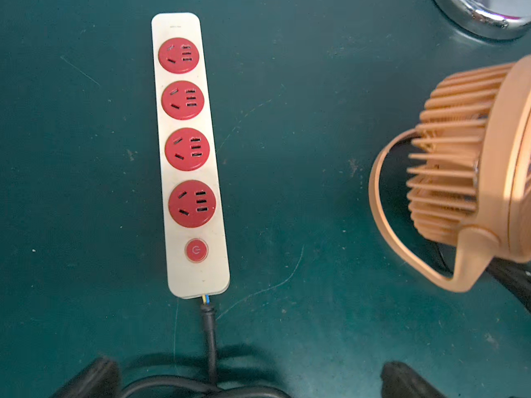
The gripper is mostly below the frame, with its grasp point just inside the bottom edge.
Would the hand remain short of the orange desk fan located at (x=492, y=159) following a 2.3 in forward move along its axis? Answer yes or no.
Yes
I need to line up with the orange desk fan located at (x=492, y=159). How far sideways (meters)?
Right by 0.139 m
